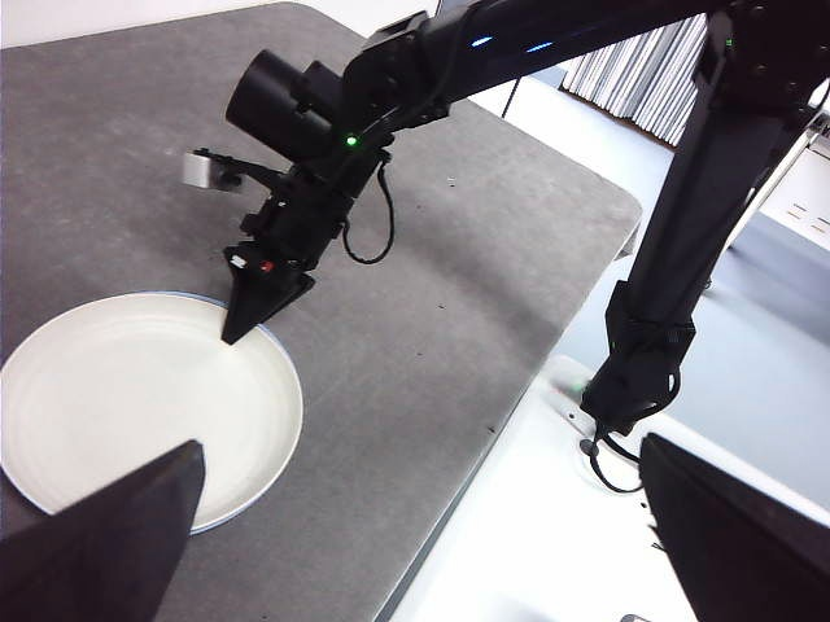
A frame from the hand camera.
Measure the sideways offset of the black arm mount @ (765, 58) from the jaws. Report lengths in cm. Close to 21 cm right.
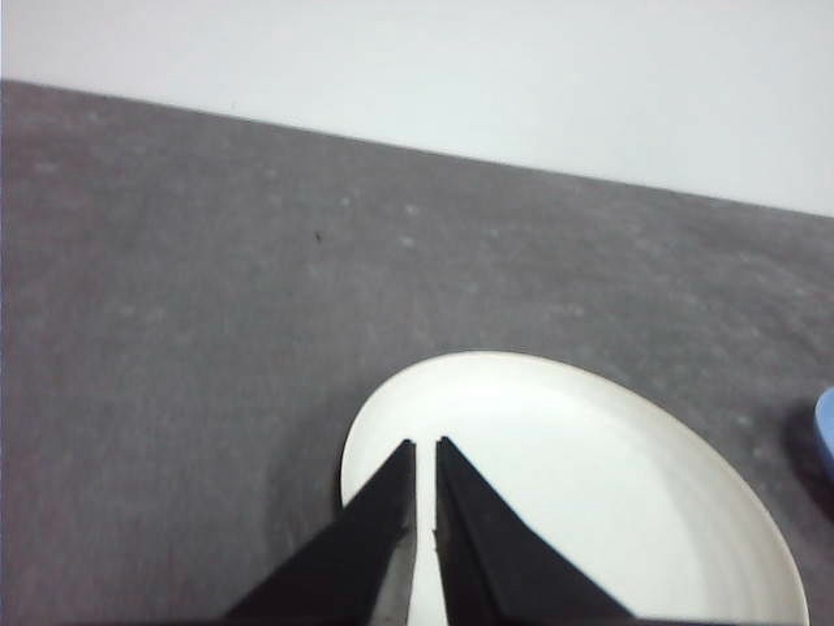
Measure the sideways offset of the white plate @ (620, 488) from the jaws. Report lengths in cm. Close to 10 cm right.
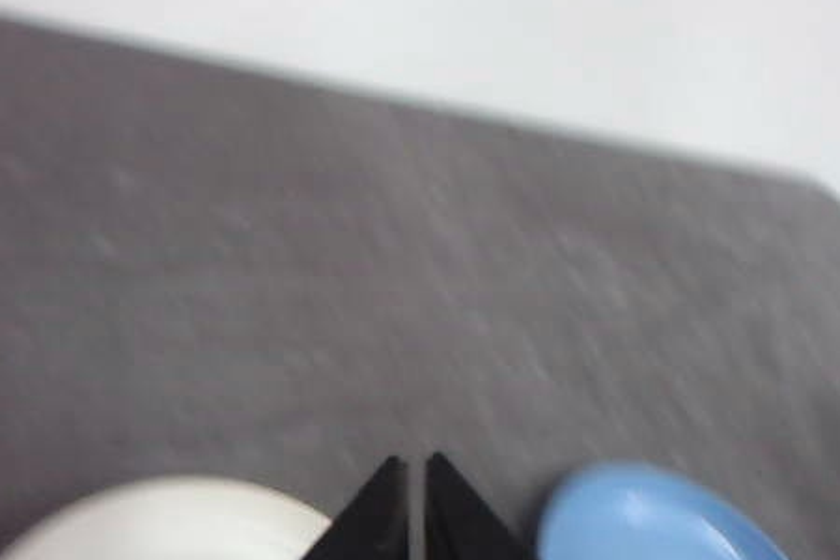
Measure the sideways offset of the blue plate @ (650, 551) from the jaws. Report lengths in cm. Close to 14 cm right.
